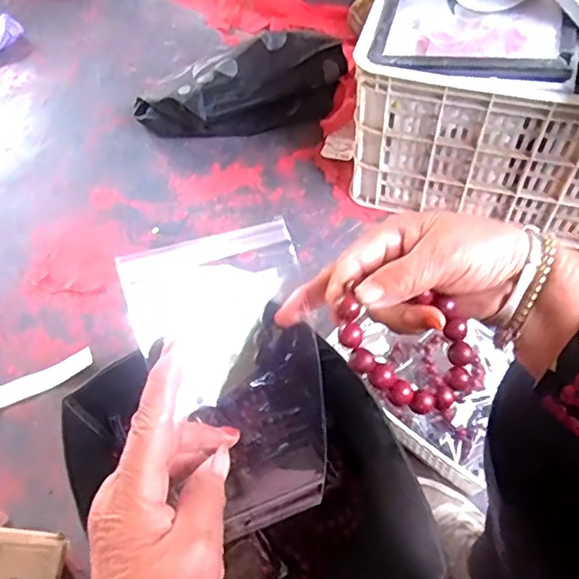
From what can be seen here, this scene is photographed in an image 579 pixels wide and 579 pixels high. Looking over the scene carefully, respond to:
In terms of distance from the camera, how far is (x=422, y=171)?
39.00 inches

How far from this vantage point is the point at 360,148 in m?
0.99

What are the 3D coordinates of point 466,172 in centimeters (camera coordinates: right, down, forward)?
(30.4, -20.1, 97.8)

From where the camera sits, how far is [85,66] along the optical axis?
1.40 meters

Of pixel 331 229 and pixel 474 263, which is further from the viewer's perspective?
pixel 331 229

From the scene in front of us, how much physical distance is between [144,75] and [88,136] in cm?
23.4

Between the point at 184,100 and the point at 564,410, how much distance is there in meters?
0.96

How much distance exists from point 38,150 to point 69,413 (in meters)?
0.79

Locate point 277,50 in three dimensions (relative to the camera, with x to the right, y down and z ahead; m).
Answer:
(-0.027, -0.521, 1.239)

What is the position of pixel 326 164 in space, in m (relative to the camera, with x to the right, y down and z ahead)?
(0.075, -0.251, 1.144)

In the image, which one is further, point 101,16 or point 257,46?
point 101,16

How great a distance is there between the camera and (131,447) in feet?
0.84

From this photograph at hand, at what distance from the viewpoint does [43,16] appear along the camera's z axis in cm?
161.6

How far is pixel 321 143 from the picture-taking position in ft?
3.89

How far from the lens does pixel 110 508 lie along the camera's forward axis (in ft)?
0.82

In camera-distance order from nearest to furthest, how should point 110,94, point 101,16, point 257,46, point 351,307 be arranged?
1. point 351,307
2. point 257,46
3. point 110,94
4. point 101,16

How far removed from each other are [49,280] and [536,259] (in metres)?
0.91

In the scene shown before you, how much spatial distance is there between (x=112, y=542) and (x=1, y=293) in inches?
34.87

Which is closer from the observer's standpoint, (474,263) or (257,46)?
(474,263)

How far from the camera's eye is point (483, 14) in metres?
0.88

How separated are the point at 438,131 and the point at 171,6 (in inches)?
39.16

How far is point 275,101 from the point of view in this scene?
1222mm

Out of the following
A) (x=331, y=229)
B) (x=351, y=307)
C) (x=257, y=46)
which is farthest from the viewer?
(x=257, y=46)
